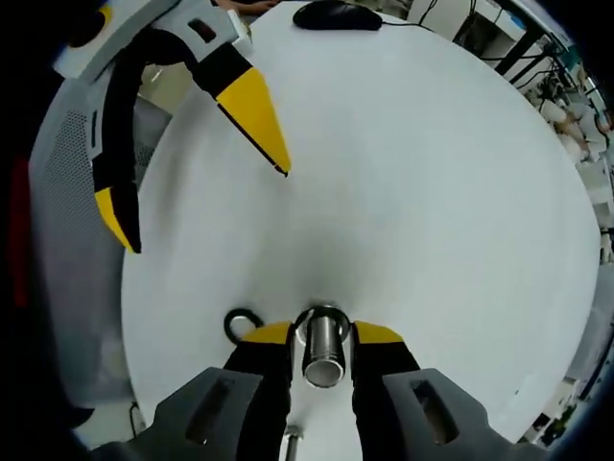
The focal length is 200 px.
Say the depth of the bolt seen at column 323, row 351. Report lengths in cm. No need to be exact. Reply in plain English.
Close to 8 cm.
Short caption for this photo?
Robot gripper holding a metal cylinder
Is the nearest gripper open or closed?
It is closed around a metal object.
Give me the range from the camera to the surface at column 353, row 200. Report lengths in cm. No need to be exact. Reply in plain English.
Estimated at 14 cm.
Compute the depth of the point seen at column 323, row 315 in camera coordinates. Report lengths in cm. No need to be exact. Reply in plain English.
Maybe 12 cm.
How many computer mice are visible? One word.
One
